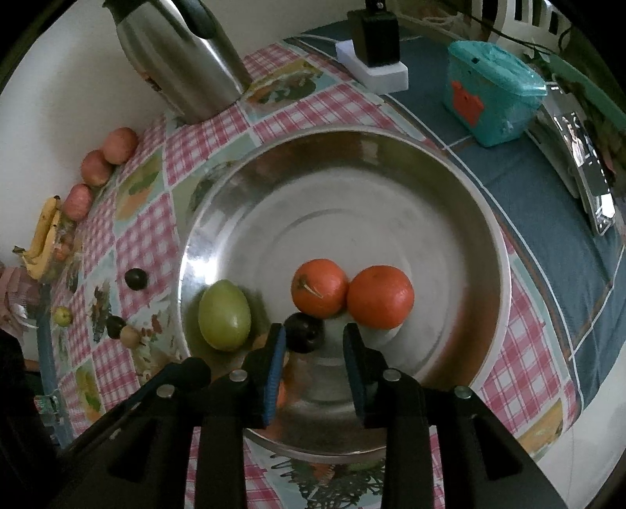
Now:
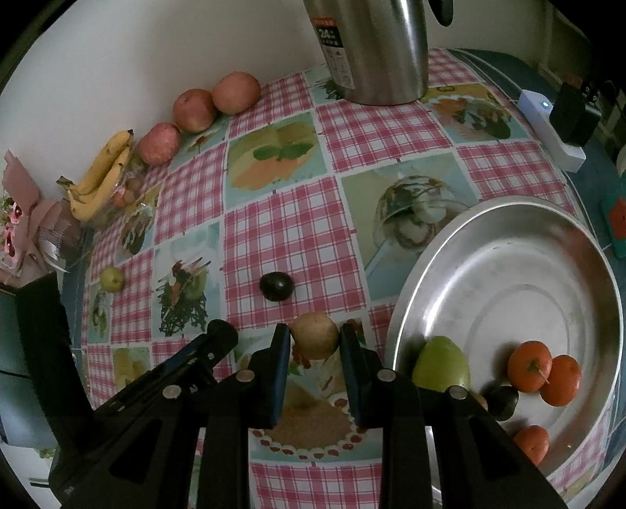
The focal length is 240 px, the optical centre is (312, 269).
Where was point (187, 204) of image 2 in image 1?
[97, 243]
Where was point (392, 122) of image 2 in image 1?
[209, 129]
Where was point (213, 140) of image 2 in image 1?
[110, 188]
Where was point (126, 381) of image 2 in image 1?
[85, 394]
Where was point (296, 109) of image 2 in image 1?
[156, 145]
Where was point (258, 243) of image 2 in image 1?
[131, 255]
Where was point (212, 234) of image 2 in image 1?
[110, 258]
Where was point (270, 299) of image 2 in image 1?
[137, 290]
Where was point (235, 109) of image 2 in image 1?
[120, 159]
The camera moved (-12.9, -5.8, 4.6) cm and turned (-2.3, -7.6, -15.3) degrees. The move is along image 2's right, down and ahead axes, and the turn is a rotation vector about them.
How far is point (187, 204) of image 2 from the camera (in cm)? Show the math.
Match in image 1: (97, 243)
Lens distortion: too large to triangulate
Depth by eye: about 26.4 cm
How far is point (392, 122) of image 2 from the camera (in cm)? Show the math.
Match in image 1: (209, 129)
Lens distortion: too large to triangulate
Depth by eye: about 20.9 cm
